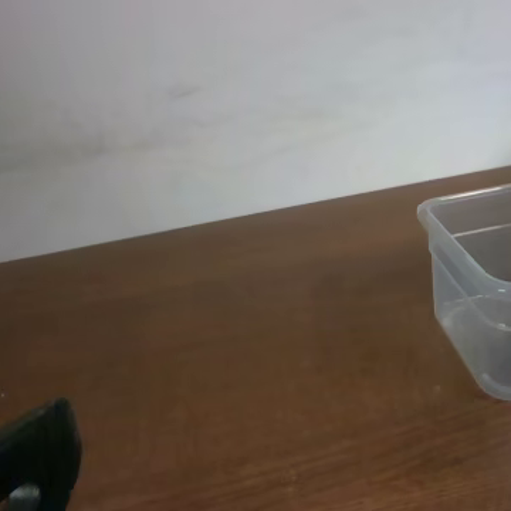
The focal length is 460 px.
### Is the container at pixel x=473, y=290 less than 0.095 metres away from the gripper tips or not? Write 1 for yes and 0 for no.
0

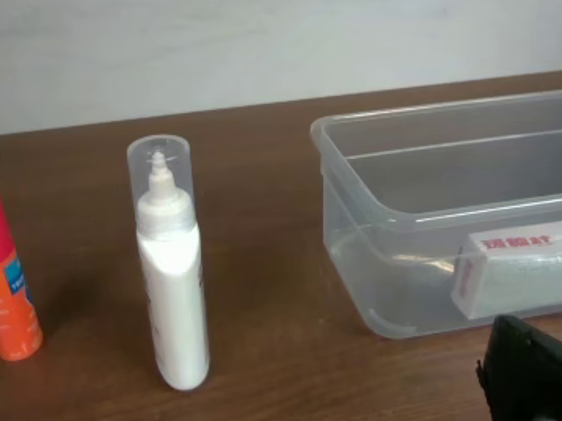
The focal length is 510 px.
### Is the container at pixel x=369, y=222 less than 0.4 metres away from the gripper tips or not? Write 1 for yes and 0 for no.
1

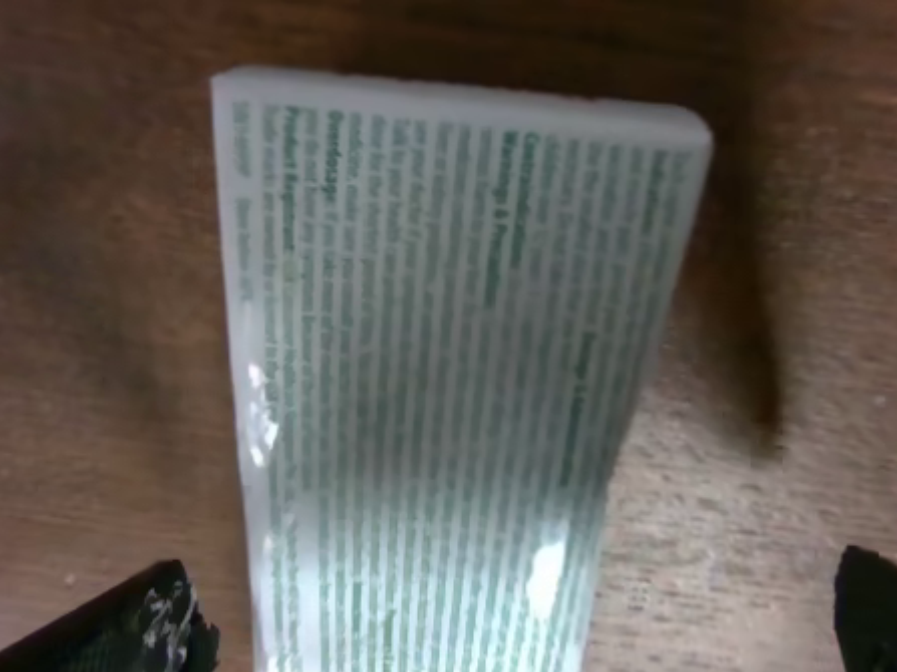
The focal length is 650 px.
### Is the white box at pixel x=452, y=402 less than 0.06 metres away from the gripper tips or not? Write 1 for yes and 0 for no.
1

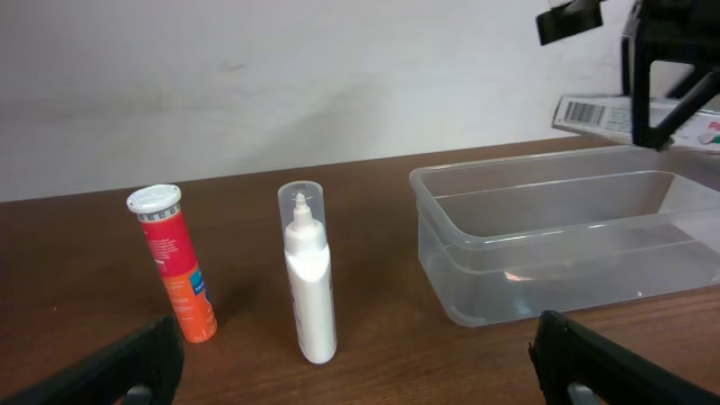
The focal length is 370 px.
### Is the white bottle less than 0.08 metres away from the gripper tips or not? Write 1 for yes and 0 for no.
0

